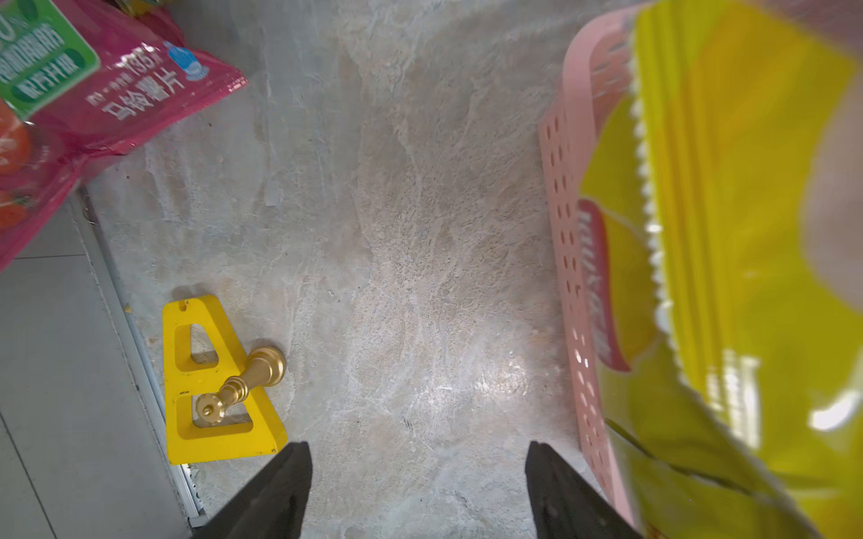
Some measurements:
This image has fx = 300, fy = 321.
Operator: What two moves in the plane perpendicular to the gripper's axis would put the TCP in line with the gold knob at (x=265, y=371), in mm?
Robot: left: 115 millimeters; down: 70 millimeters
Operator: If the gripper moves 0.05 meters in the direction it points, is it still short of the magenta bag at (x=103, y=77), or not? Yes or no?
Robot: yes
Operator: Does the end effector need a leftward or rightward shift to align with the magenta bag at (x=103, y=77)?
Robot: left
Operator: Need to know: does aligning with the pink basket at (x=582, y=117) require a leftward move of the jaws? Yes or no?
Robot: no
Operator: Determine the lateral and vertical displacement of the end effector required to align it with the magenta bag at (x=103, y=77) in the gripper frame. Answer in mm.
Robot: left: 166 millimeters; up: 107 millimeters
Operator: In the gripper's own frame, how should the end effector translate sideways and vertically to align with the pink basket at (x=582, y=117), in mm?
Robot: right: 69 millimeters; up: 89 millimeters
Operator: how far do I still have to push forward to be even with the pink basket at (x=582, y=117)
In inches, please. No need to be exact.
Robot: approx. 3 inches
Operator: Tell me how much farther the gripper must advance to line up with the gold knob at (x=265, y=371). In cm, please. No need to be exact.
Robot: approx. 11 centimeters
